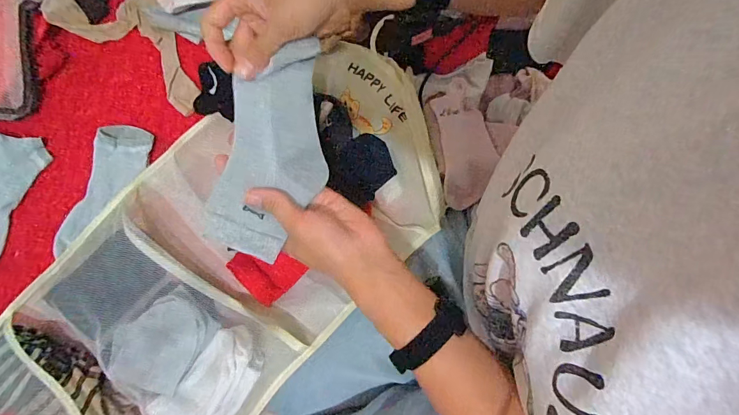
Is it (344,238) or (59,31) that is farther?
(59,31)

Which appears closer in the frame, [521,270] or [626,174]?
[626,174]

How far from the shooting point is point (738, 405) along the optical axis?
0.165m

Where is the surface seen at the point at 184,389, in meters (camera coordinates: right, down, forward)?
(-0.225, 0.221, 0.469)

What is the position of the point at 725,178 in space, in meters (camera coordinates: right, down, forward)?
(0.141, -0.011, 0.165)

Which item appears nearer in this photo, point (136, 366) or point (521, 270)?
point (521, 270)

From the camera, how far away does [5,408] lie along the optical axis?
1.461ft

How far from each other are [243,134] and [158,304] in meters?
0.257

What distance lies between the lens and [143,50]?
1.971ft

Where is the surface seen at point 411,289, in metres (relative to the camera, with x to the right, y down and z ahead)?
(0.038, 0.074, 0.361)

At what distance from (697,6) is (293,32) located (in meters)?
0.294

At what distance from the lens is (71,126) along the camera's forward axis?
562 mm

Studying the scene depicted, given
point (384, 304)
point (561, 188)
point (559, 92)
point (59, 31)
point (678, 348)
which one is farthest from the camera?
point (59, 31)

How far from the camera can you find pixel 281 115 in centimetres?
37.9

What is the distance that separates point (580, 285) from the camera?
218 mm

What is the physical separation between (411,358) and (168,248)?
1.167 ft

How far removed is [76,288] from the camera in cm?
48.8

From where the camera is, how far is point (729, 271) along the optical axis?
0.162 meters

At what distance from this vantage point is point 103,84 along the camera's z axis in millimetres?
586

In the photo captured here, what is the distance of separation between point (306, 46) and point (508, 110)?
31.6cm

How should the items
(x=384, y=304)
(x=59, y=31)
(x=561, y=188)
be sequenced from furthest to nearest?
(x=59, y=31) → (x=384, y=304) → (x=561, y=188)

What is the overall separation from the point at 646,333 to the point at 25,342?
618mm

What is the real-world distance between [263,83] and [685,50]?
0.313 m
